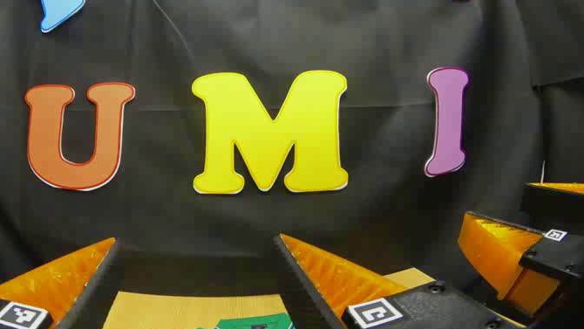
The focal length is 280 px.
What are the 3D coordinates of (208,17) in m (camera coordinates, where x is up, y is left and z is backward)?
(0.370, 0.170, -0.522)

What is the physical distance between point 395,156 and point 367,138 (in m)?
0.099

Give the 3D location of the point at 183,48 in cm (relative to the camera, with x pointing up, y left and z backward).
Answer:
(28.3, 22.5, -51.8)

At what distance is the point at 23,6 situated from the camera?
1.212 feet

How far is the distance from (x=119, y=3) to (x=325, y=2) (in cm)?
51.4

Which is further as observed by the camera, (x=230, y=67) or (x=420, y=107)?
(x=420, y=107)

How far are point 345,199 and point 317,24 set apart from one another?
18.34 inches

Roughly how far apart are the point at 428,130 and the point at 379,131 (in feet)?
0.487

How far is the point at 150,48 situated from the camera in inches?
19.88

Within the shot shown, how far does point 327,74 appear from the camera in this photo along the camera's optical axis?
0.595m

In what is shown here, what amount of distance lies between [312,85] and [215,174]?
11.80 inches

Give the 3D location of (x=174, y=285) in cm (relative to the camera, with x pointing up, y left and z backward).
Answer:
(-35.2, 25.4, -58.8)

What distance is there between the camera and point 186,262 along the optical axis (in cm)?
58.2

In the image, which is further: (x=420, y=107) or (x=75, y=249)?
(x=420, y=107)

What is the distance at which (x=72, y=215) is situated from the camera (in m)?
0.485

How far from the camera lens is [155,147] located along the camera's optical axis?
524mm

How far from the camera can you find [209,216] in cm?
57.6

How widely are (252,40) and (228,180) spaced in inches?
13.69

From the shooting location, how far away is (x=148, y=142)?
1.701 feet

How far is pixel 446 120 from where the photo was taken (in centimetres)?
66.0

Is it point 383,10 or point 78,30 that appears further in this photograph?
point 383,10
